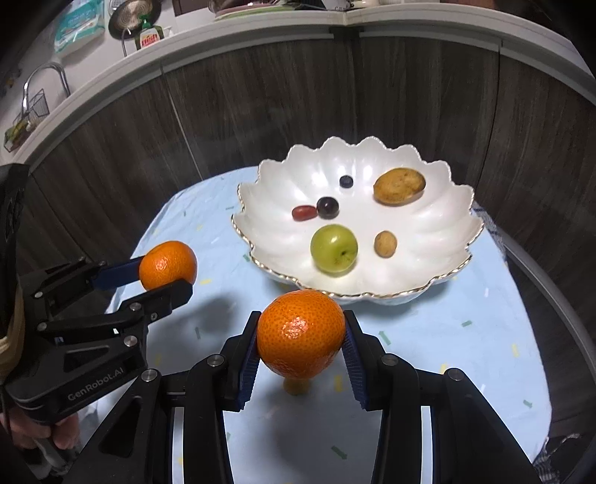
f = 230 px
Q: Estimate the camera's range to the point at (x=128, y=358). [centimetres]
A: 7.1 centimetres
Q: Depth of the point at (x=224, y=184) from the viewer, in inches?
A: 16.1 inches
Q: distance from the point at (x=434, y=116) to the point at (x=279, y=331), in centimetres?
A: 47.2 centimetres
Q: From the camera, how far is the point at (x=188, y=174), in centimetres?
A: 46.2 centimetres
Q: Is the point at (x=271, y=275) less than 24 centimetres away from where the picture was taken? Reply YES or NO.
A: YES
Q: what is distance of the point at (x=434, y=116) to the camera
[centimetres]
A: 33.1 centimetres
